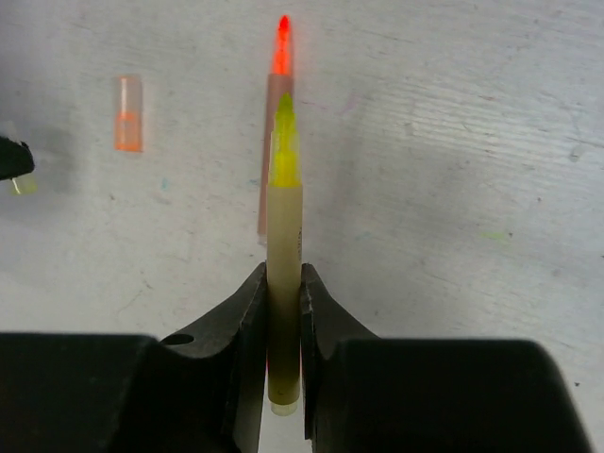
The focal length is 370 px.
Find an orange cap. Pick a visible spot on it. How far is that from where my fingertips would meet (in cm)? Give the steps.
Where the fingertips would meet: at (286, 273), depth ≈ 14.9 cm
Orange cap: at (128, 85), depth ≈ 20.3 cm
Forward = object depth - fingertip depth = 20.3 - 14.9 = 5.4 cm
Right of the fingertips ≈ -9.0 cm
Down from the fingertips ≈ -9.8 cm
Total distance = sqrt(forward^2 + right^2 + down^2) = sqrt(5.4^2 + (-9.0)^2 + (-9.8)^2) = 14.4 cm
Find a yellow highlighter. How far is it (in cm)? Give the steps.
Position in the image: (284, 189)
Edge pixels: (267, 254), (300, 254)
Span in the image = 300 - 267 = 33 px
True span ≈ 1.0 cm
Depth = focal length * true span / span in the image = 370 * 1.0 / 33 = 11.2 cm
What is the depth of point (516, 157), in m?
0.151
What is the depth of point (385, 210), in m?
0.171
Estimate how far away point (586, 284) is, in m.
0.150
